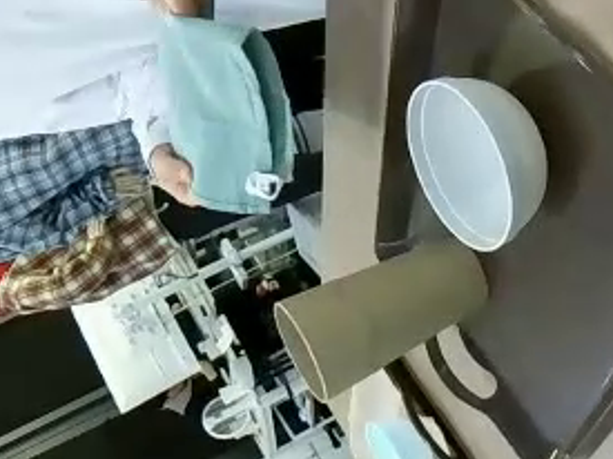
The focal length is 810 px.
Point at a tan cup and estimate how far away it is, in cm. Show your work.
Pixel: (371, 315)
Opposite edges: (291, 358), (478, 264)
Span in pixels = √((478 - 291)² + (358 - 264)²) = 209 px
True span ≈ 17.1 cm
Depth = focal length · true span / span in pixels = 810 · 17.1 / 209 = 66.3 cm
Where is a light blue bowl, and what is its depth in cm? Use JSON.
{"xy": [400, 453], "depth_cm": 93.9}
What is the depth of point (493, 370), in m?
0.720
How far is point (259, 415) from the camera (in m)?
3.581
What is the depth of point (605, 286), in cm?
51.3
